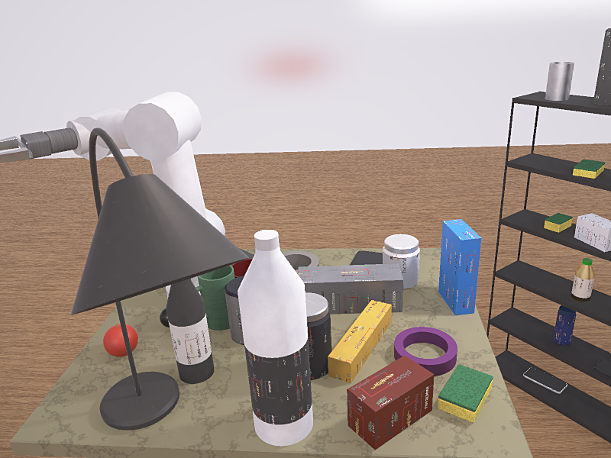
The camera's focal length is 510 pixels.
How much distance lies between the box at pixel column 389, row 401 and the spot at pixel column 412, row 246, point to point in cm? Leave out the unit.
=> 42.1
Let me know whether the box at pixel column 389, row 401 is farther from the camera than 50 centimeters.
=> Yes
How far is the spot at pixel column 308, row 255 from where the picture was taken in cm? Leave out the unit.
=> 116.0
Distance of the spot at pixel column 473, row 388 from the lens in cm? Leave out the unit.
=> 77.4
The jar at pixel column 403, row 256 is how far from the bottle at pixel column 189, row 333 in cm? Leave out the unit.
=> 46.8
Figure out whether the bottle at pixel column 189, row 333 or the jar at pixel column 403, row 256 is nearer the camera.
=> bottle
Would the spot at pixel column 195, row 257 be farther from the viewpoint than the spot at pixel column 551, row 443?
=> No
